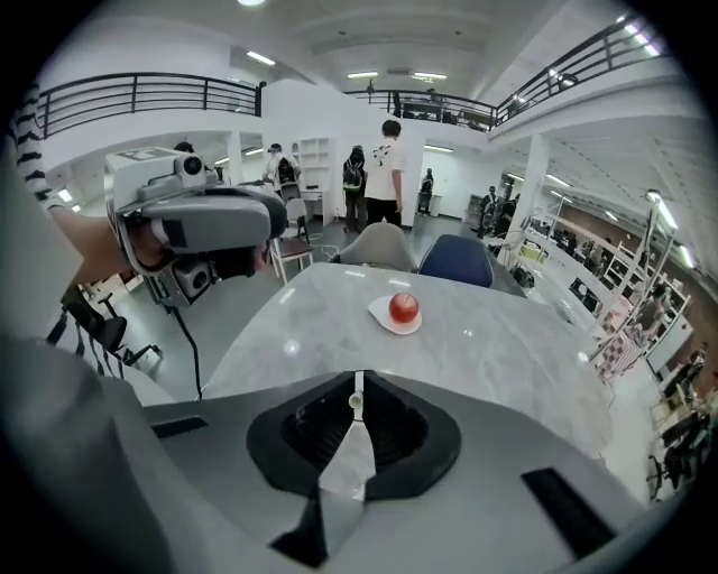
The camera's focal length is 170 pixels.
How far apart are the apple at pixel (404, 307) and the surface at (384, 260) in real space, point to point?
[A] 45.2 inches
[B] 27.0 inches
[B]

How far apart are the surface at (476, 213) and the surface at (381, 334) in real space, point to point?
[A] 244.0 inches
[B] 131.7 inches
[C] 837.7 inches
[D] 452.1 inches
[A]

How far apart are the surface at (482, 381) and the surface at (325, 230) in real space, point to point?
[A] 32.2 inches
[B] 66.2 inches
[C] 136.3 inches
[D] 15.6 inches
[C]

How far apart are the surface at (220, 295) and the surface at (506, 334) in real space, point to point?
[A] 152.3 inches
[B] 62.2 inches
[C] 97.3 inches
[C]

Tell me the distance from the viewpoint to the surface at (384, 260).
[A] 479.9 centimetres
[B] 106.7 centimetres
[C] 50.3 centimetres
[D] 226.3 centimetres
[B]

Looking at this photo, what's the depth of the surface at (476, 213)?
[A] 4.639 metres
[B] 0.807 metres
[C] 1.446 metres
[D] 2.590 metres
[A]

